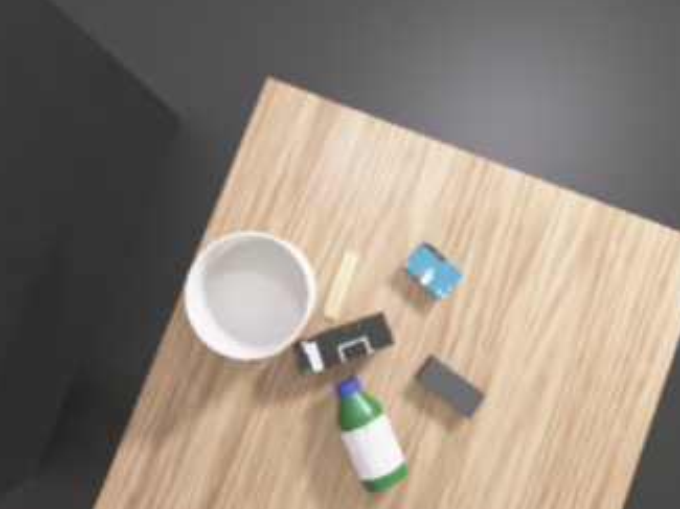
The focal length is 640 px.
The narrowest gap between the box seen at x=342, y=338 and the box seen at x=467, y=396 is 4.6 centimetres.
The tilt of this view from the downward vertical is 1 deg.
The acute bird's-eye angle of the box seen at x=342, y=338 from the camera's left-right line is 19 deg.
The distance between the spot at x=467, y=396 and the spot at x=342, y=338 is 16.3 centimetres.
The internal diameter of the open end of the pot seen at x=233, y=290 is 12.8 centimetres.
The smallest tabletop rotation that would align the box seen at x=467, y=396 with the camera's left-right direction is 36 deg.
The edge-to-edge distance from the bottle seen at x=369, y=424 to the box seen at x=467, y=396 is 4.9 centimetres.
